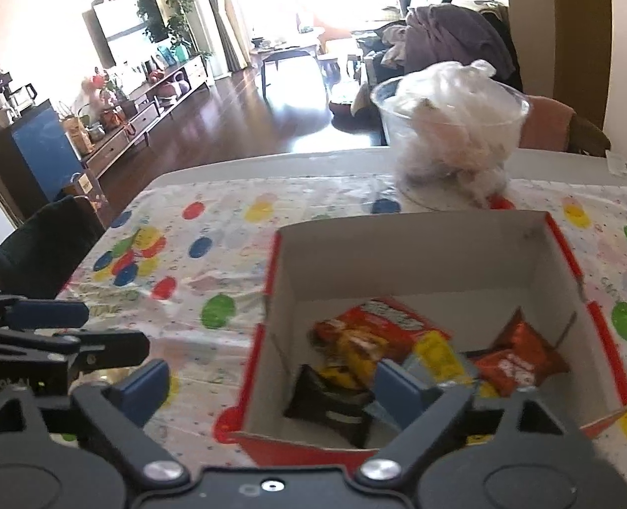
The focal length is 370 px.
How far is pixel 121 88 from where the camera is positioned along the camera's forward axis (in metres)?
2.846

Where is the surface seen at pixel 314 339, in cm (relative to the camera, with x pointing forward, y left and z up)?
(38.4, -0.2, -8.9)

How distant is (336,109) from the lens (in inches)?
105.24

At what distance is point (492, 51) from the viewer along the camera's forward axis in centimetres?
151.1

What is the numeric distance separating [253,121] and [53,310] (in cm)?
314.3

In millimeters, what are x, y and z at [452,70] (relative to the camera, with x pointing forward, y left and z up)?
(417, -186, 241)

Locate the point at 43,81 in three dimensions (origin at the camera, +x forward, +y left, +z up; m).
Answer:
(2.094, 2.058, 1.429)

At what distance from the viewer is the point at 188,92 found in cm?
375.1

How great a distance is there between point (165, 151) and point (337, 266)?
3059 mm

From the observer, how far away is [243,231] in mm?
551

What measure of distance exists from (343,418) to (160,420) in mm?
195

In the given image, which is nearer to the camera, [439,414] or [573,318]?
[439,414]

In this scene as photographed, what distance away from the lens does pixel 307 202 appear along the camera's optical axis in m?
0.582

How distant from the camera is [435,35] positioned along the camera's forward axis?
62.82 inches

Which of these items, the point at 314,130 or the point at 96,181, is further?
the point at 314,130

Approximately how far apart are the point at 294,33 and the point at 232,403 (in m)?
4.003

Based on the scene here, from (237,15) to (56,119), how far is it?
10.326 feet

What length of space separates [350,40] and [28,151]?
12.041ft

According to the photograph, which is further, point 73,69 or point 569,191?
point 73,69

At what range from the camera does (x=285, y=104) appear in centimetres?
326.2

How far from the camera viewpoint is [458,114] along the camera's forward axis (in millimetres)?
409

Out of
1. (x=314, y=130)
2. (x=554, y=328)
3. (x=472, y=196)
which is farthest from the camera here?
(x=314, y=130)

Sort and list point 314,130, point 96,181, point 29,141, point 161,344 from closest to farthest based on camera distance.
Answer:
point 161,344
point 29,141
point 96,181
point 314,130
